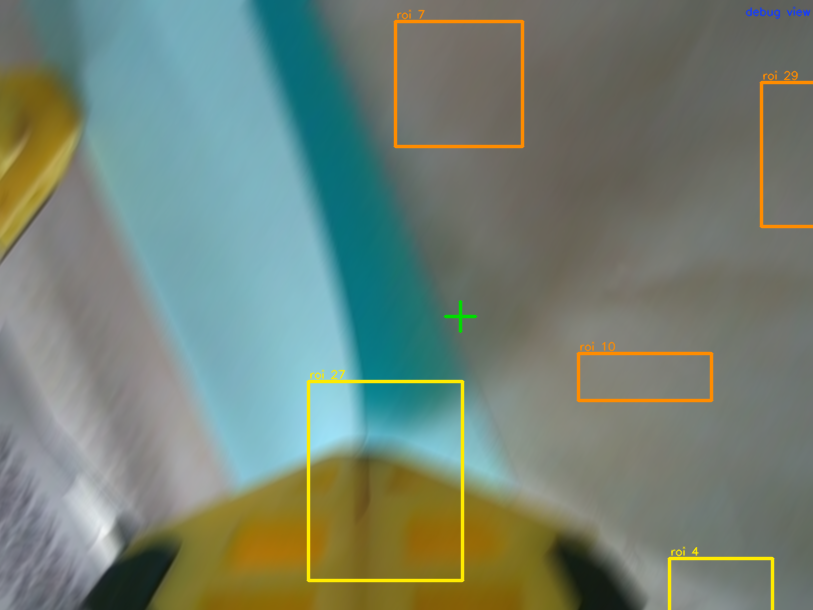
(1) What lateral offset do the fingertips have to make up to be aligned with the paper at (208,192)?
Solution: Left 3 centimetres.
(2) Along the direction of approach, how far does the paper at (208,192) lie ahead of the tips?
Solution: 5 centimetres.
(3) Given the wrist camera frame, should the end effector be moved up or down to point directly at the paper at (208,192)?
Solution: Up.
